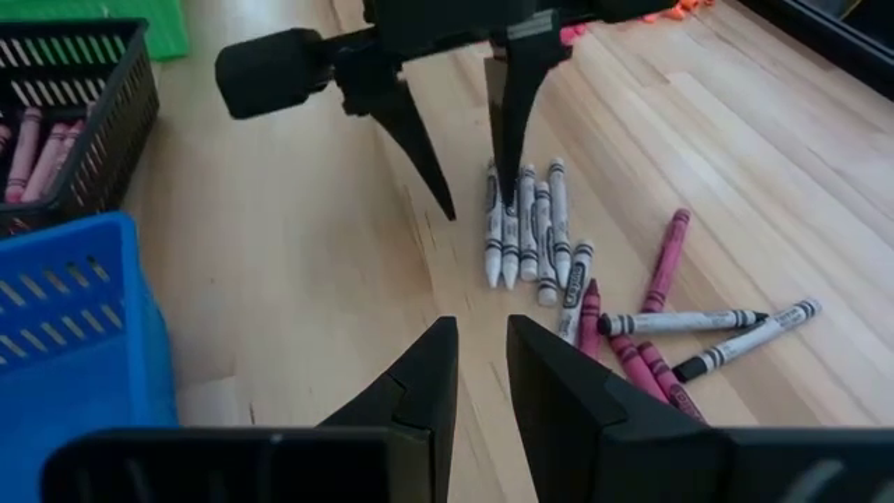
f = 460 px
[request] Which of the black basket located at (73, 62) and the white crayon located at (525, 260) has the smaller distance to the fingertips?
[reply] the white crayon
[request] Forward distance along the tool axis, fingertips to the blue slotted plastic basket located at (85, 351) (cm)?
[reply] 6.9 cm
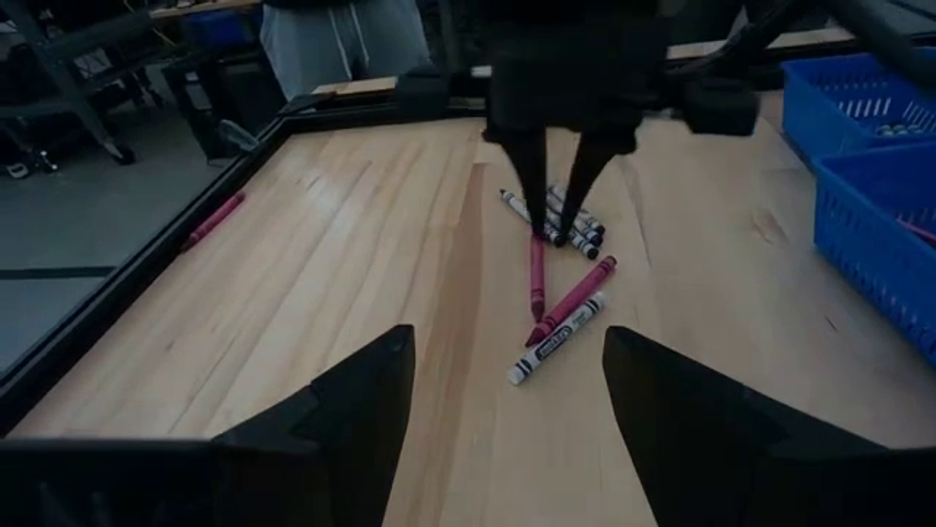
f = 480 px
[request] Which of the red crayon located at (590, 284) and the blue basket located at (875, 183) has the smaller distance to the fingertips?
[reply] the red crayon
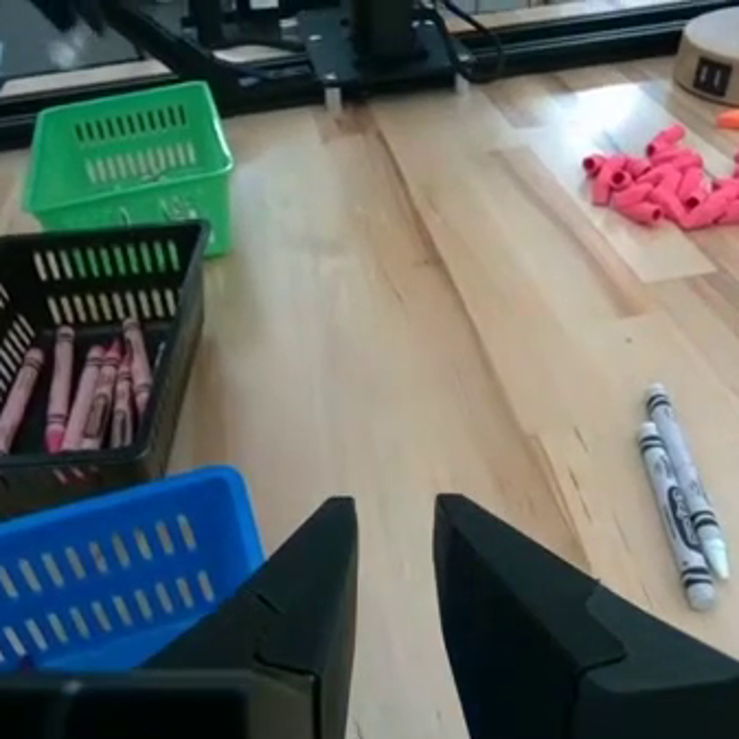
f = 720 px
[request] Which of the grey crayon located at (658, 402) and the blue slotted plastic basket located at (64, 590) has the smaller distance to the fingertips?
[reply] the blue slotted plastic basket
